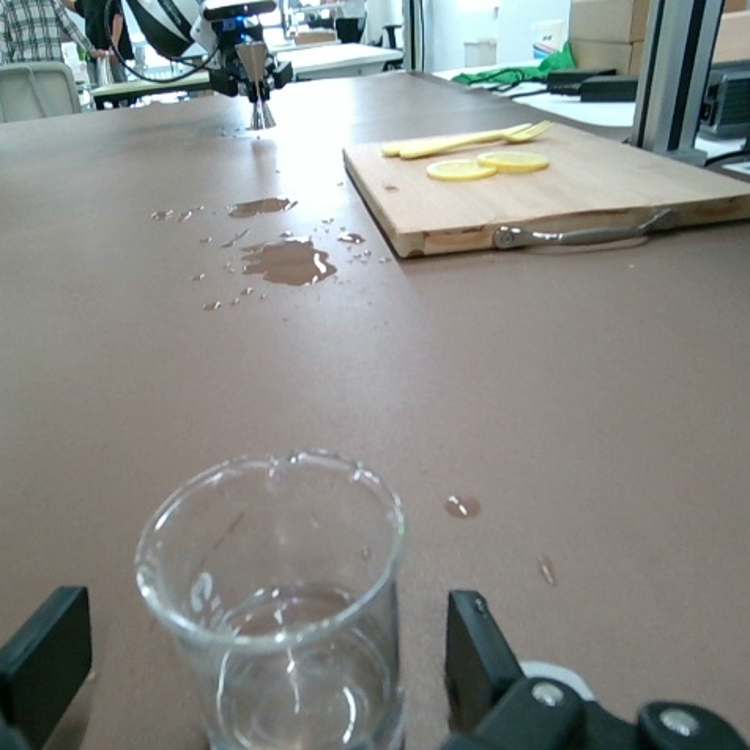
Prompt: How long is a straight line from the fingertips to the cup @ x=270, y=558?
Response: The gap between the jaw tips and the cup @ x=270, y=558 is about 20 mm.

